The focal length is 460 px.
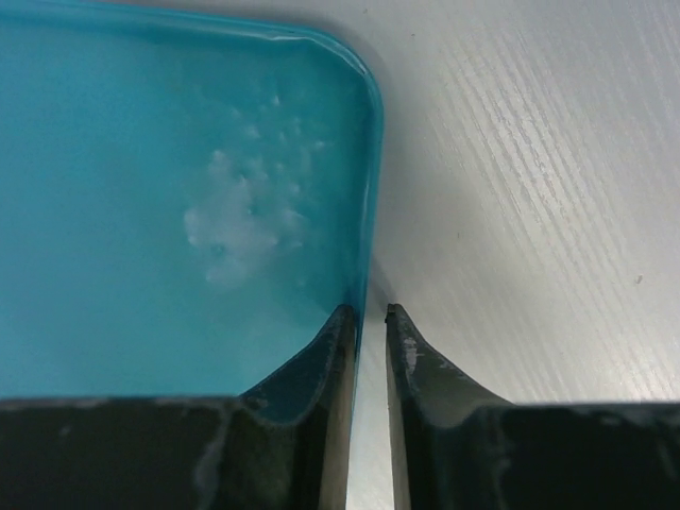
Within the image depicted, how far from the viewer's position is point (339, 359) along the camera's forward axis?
0.321 feet

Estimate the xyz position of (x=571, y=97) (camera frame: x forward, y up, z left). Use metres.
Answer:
(0.121, 0.044, -0.064)

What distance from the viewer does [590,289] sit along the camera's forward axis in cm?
14.0

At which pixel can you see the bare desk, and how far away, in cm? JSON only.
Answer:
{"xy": [610, 159], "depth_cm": 12.6}

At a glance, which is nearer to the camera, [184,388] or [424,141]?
[424,141]

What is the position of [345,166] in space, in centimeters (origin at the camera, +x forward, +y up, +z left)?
(13.5, 2.6, -0.2)

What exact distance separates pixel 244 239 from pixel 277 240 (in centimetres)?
1.0

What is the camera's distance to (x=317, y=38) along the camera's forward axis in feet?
0.407

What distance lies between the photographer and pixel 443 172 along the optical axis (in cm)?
13.3

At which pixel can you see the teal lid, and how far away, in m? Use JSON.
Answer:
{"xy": [130, 211], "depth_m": 0.148}

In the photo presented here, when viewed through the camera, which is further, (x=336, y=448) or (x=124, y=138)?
(x=124, y=138)

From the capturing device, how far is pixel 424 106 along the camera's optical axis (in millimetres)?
127

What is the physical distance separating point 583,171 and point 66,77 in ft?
0.495

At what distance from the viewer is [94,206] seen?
14.9 cm

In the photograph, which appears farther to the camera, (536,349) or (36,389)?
(36,389)

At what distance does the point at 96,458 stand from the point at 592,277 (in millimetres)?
142

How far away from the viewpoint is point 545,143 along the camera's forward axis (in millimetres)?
126

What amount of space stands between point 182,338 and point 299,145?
79 millimetres

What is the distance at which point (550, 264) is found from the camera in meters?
0.138
